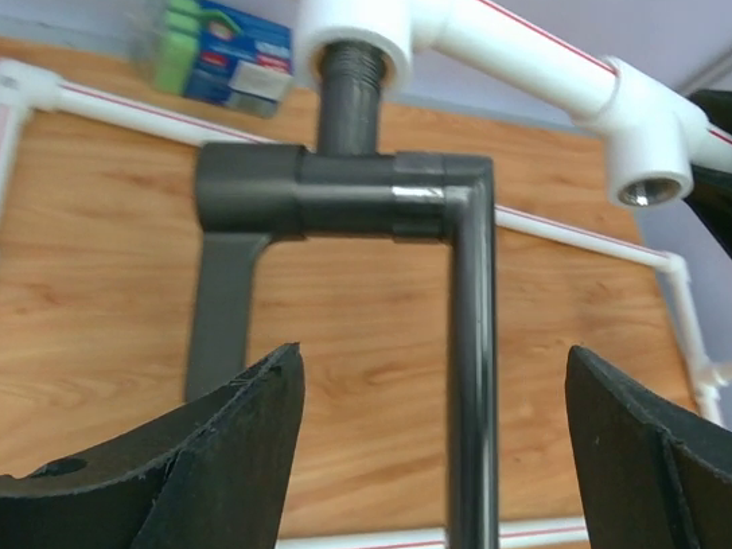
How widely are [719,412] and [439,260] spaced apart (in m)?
0.51

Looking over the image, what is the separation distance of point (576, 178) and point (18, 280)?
0.74m

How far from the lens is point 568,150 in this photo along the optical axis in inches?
35.73

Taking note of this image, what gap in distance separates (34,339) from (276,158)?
1.264 feet

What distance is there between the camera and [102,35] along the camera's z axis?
1.951 ft

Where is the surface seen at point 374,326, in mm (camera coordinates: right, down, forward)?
(11, 54, 610)

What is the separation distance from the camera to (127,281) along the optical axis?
1.692 ft

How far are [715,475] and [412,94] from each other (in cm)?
75.9

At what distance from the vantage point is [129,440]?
9.1cm

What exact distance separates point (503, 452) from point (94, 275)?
436 millimetres

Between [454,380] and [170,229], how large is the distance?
1.462 feet

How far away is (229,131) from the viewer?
1.984ft

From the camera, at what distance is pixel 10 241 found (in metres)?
0.49

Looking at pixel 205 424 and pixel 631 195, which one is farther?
pixel 631 195

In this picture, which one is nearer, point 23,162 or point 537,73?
point 537,73

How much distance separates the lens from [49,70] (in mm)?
558

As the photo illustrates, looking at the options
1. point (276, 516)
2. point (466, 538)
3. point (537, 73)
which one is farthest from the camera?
point (537, 73)

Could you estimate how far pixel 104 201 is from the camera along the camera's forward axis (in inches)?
21.04

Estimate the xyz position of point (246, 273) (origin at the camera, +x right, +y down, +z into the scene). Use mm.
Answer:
(-31, 0, 162)

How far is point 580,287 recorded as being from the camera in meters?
0.79

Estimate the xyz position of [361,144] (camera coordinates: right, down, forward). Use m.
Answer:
(-0.001, -0.038, 0.174)

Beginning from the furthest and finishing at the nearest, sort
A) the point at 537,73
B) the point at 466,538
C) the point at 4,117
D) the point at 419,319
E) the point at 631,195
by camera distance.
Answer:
the point at 419,319
the point at 4,117
the point at 631,195
the point at 537,73
the point at 466,538

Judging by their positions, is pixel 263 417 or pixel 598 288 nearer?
pixel 263 417
